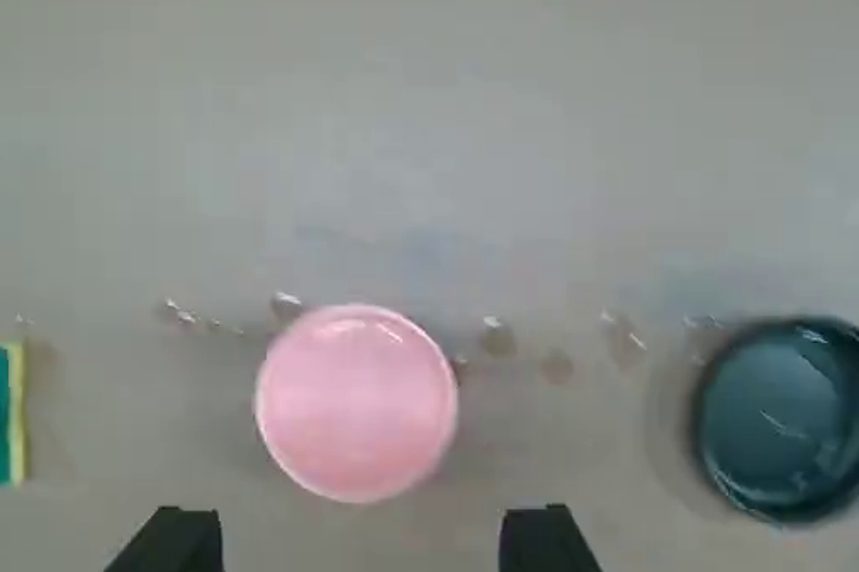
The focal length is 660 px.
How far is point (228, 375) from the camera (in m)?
0.50
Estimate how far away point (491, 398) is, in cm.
50.7
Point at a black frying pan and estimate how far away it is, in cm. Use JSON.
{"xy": [800, 420], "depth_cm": 52.0}
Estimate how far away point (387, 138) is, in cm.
48.5
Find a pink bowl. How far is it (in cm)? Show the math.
Location: (355, 389)
Edges: (257, 391), (456, 416)
Size in the image = √((456 - 257)² + (416 - 391)²) = 201 px
Physical size ≈ 13.9 cm
Depth = focal length · physical size / size in the image = 660 · 13.9 / 201 = 45.6 cm
